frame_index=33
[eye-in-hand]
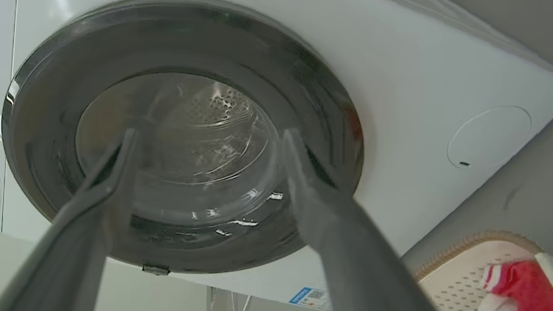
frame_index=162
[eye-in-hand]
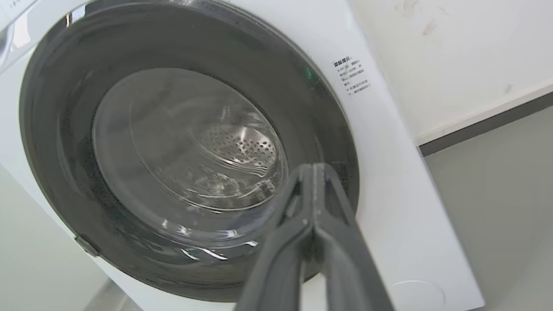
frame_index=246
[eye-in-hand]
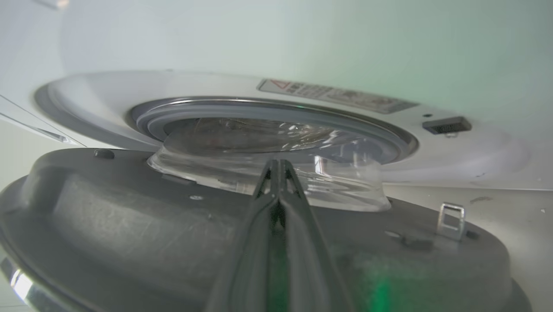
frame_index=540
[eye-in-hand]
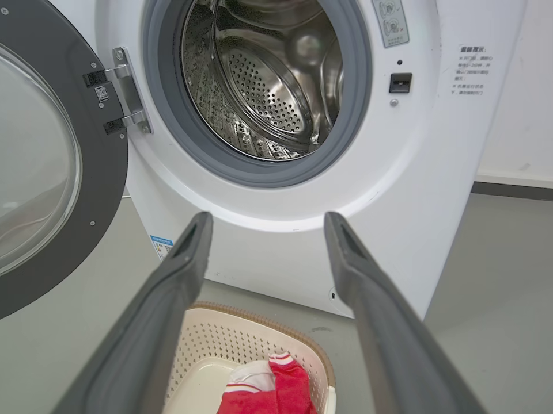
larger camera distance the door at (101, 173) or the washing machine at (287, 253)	washing machine
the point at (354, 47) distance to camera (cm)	32
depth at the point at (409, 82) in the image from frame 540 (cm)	33
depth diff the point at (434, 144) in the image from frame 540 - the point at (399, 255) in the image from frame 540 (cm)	-11
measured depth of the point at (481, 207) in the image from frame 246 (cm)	46
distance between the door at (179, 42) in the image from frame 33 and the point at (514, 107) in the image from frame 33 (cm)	45
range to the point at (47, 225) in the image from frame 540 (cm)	42
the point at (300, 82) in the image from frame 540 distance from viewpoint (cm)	74
